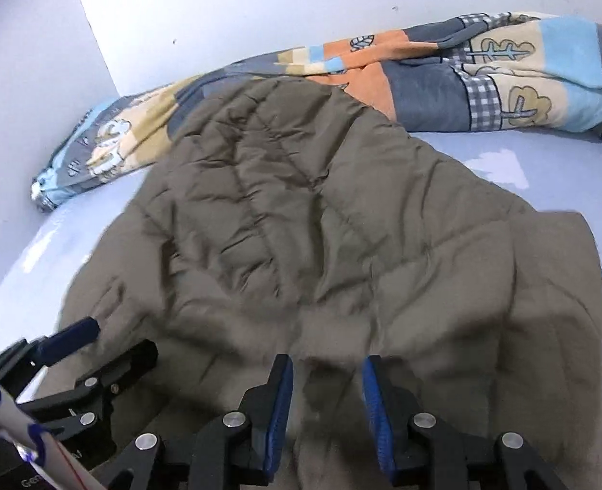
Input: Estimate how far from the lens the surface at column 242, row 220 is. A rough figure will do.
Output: 0.17 meters
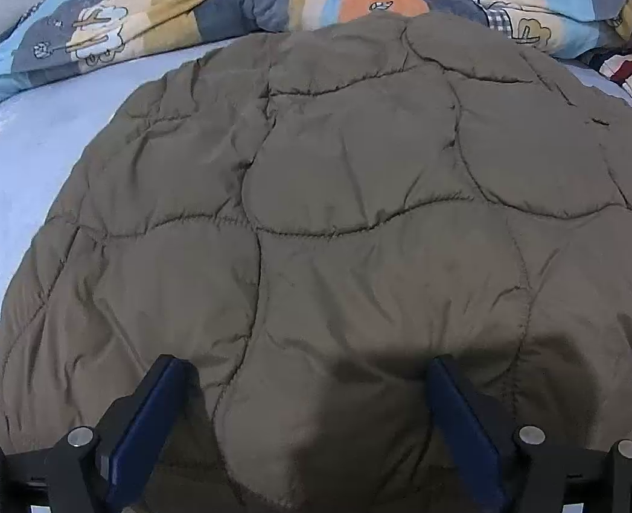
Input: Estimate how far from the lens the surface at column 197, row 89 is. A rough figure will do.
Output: 0.22 meters
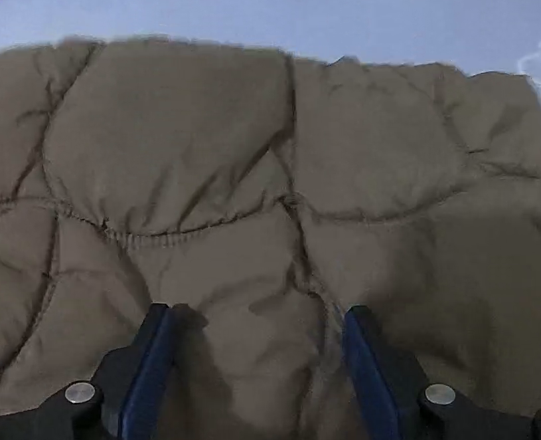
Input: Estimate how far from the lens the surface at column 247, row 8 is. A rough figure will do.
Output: 0.37 meters
